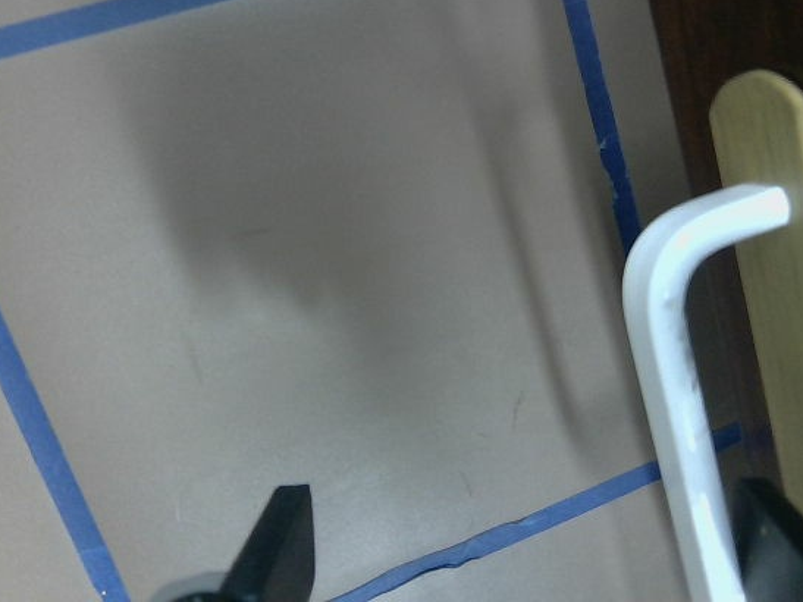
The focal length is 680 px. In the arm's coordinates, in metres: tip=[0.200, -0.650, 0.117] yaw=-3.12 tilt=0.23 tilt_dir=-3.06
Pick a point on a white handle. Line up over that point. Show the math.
White handle: pixel (734, 213)
Where the gripper would land: (429, 367)
Error right in the image: about 0.055 m
Error up in the image: about 0.065 m
Image right, in the arm's axes = (cos(yaw), sin(yaw)) = (cos(-3.12), sin(-3.12)) = (-1.000, -0.022)
Image up, in the arm's axes = (-sin(yaw), cos(yaw)) = (0.022, -1.000)
Move = error right * image right + error up * image up = 0.055 * (-1.000, -0.022) + 0.065 * (0.022, -1.000) = (-0.054, -0.066) m
Goal = tip + move = (0.200, -0.650) + (-0.054, -0.066) = (0.146, -0.716) m
Distance to move = sqrt((-0.054)^2 + (-0.066)^2) = 0.085 m
Lined up before the move (within 0.02 m)? 0.085 >= 0.02, so no
